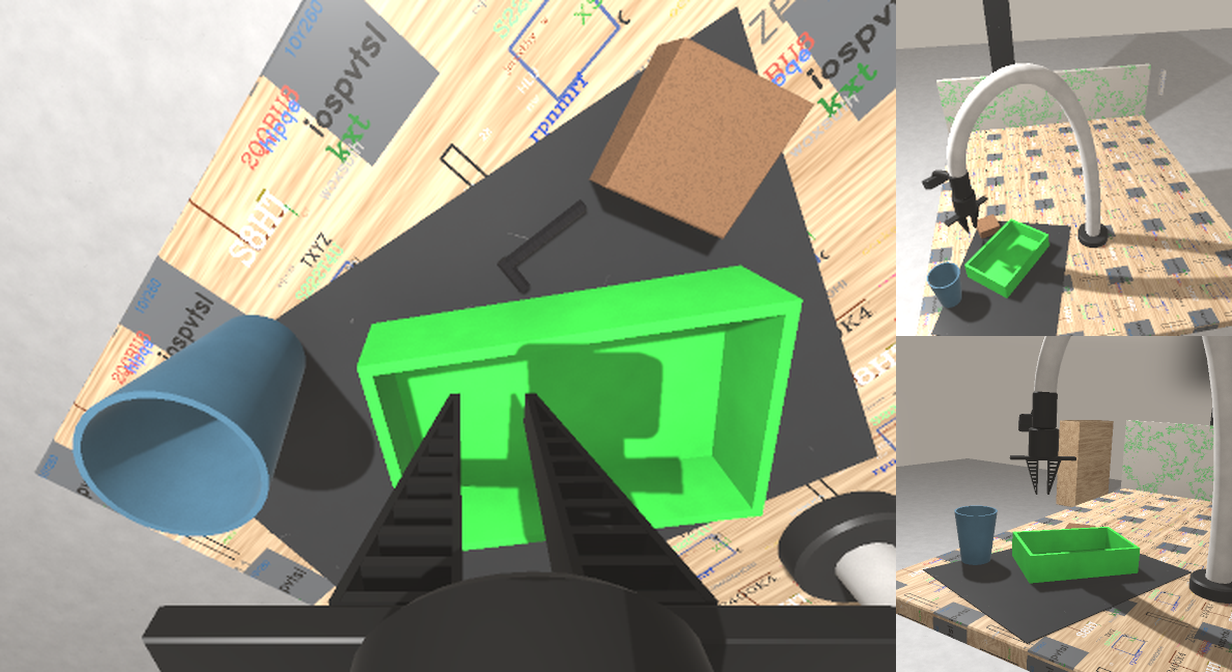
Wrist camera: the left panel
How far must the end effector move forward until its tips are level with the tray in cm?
11.0 cm.
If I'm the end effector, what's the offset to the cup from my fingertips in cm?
Left: 14.2 cm; down: 6.9 cm; forward: 5.8 cm.
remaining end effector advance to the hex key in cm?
10.9 cm.
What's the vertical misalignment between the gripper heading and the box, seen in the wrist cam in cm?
Up: 6.9 cm.
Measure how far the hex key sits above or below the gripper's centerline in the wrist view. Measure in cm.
Up: 2.0 cm.
